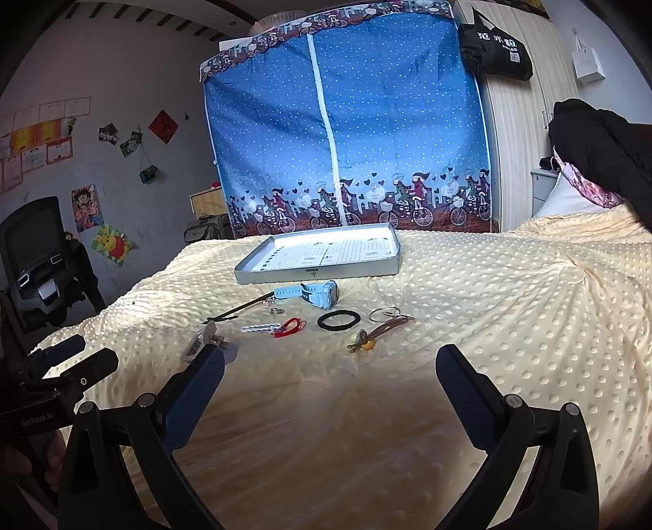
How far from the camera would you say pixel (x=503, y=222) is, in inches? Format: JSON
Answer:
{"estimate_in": 42.8}
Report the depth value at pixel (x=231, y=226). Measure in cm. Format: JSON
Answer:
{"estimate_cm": 158.4}
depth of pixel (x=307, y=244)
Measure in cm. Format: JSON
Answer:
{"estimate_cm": 68.4}
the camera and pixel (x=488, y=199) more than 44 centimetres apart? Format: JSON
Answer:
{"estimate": true}
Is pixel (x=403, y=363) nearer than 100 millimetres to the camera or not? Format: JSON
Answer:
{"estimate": false}
